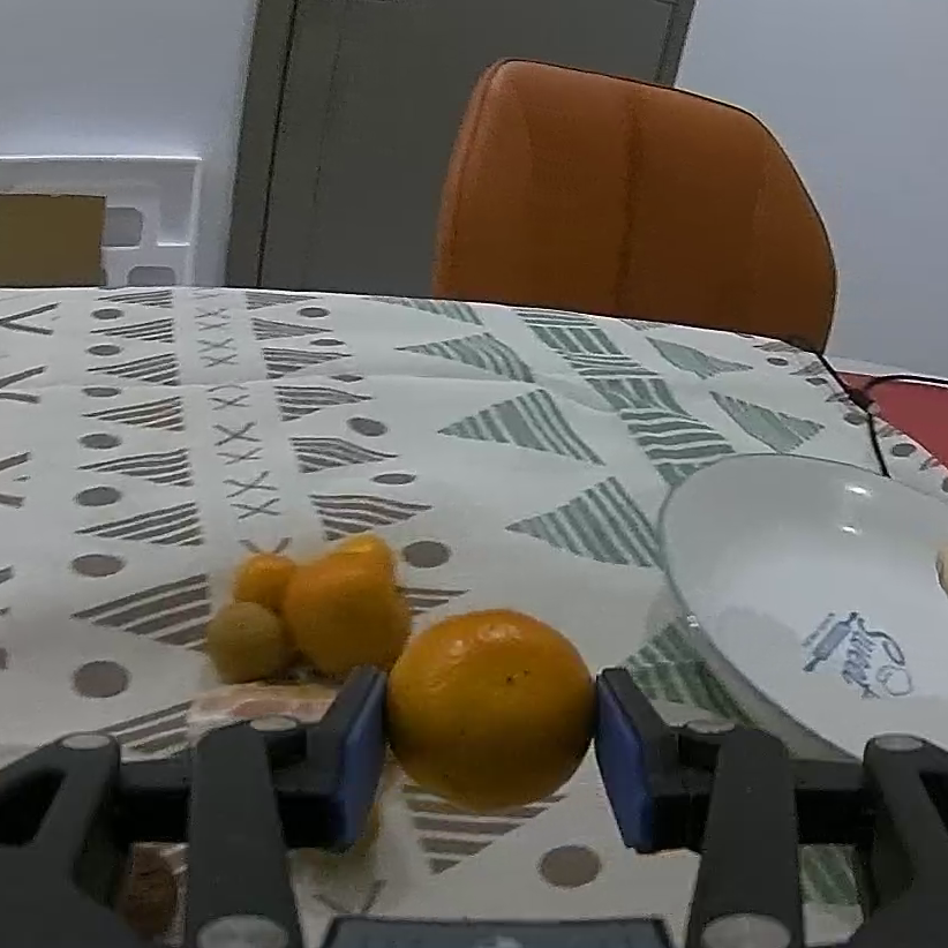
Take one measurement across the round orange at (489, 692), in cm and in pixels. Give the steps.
Actual span ≈ 3.4 cm
Endpoints: (481, 610), (501, 808)
Span in pixels = √((501 − 481)² + (808 − 610)²) = 199 px
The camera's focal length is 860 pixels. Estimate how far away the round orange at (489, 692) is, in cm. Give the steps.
Distance from the camera = focal length × actual span ÷ span in pixels = 860 × 3.4 ÷ 199 = 14.7 cm
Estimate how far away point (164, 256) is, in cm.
159.1
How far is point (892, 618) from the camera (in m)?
0.35
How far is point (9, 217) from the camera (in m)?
1.42
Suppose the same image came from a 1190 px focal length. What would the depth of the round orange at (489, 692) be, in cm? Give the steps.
Distance from the camera = focal length × actual span ÷ span in pixels = 1190 × 3.4 ÷ 199 = 20.3 cm
